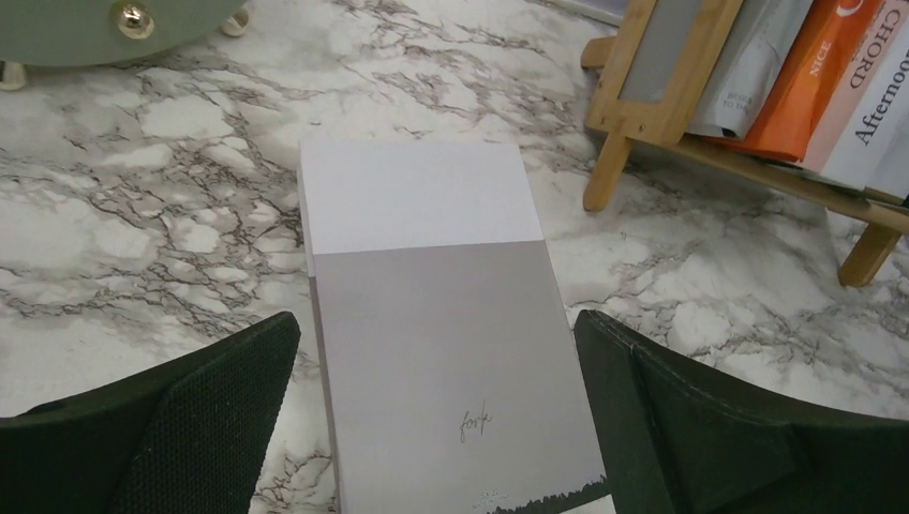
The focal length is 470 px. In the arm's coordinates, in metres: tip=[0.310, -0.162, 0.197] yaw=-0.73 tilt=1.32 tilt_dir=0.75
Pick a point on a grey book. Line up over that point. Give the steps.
Grey book: at (462, 422)
Going straight down, the gripper lands at: (362, 392)
Gap right in the image: about 0.064 m
Gap up in the image: about -0.016 m
Image right, in the arm's axes = (cos(yaw), sin(yaw)) = (cos(-0.73), sin(-0.73)) = (0.745, -0.667)
Image up, in the arm's axes = (-sin(yaw), cos(yaw)) = (0.667, 0.745)
Move = gap right * image right + gap up * image up = 0.064 * (0.745, -0.667) + (-0.016) * (0.667, 0.745) = (0.037, -0.055) m
Target = tip + move = (0.310, -0.162) + (0.037, -0.055) = (0.347, -0.217) m
Length of the move = sqrt(0.037^2 + (-0.055)^2) = 0.066 m
Already lined up (within 0.02 m)? 0.066 >= 0.02, so no
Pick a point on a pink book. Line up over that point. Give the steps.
Pink book: at (881, 31)
Going straight down, the gripper lands at: (362, 392)
Gap right in the image: about 0.298 m
Gap up in the image: about 0.221 m
Image right, in the arm's axes = (cos(yaw), sin(yaw)) = (cos(-0.73), sin(-0.73)) = (0.745, -0.667)
Image up, in the arm's axes = (-sin(yaw), cos(yaw)) = (0.667, 0.745)
Move = gap right * image right + gap up * image up = 0.298 * (0.745, -0.667) + 0.221 * (0.667, 0.745) = (0.369, -0.034) m
Target = tip + move = (0.310, -0.162) + (0.369, -0.034) = (0.679, -0.196) m
Length of the move = sqrt(0.369^2 + (-0.034)^2) = 0.371 m
Already lined up (within 0.02 m)? 0.371 >= 0.02, so no
